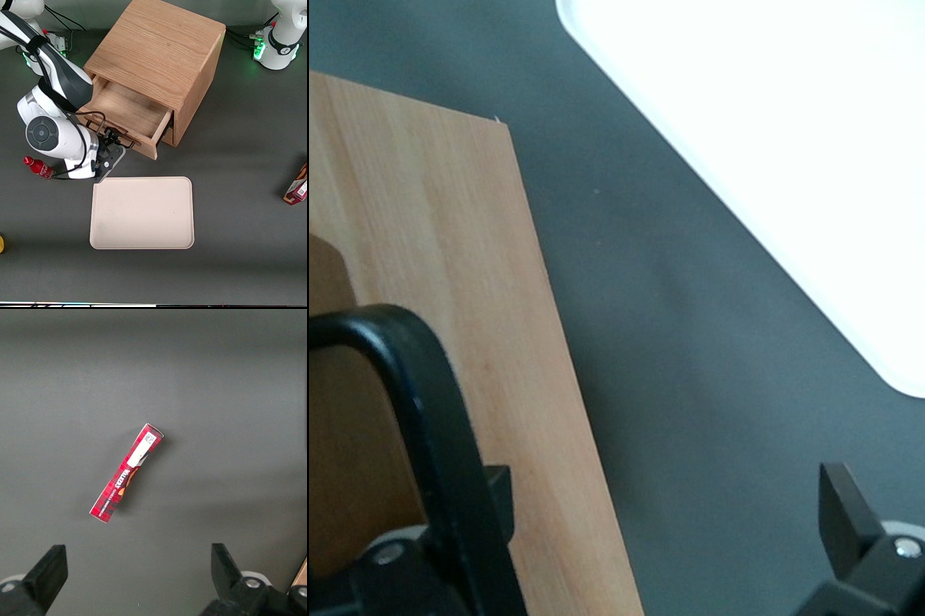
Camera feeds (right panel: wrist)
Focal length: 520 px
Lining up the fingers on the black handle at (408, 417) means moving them five centimetres left and four centimetres up.
